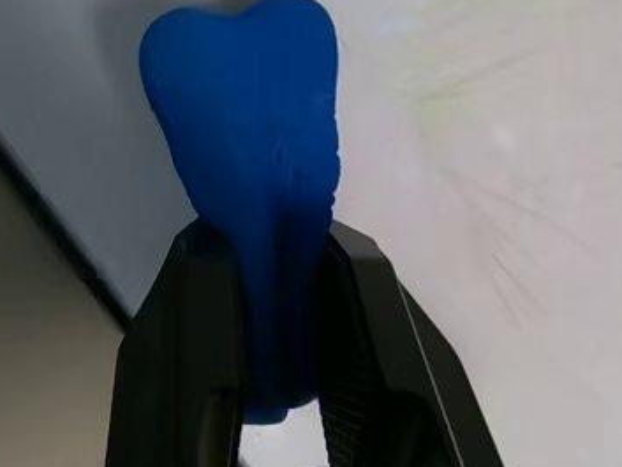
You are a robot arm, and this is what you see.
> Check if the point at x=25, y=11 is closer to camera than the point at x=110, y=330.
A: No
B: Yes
B
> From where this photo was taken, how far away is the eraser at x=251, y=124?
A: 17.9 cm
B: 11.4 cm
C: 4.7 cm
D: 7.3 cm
B
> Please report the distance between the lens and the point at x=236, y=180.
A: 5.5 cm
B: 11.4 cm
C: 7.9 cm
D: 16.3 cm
B
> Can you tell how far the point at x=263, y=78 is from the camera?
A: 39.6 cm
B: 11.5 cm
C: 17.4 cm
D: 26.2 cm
B
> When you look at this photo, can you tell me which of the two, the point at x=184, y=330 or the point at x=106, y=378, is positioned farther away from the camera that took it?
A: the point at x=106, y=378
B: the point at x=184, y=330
A
